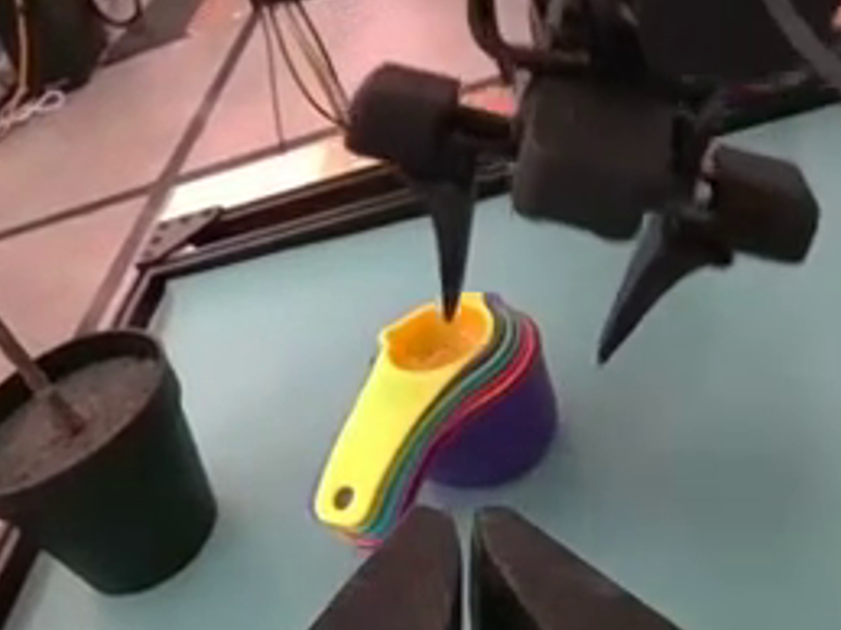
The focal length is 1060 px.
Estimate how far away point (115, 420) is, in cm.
51.8
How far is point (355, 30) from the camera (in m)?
3.56
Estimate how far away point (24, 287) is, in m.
3.17
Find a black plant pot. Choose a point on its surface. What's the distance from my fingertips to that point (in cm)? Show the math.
Where the fingertips would meet: pixel (464, 552), depth: about 11.0 cm
Black plant pot: pixel (115, 508), depth: about 49.9 cm
Ahead = object depth - fingertip depth = 49.9 - 11.0 = 38.9 cm
Right of the fingertips: about -12.9 cm
Down from the fingertips: about 4.7 cm
Distance = sqrt(ahead^2 + right^2 + down^2) = sqrt(38.9^2 + (-12.9)^2 + 4.7^2) = 41.3 cm
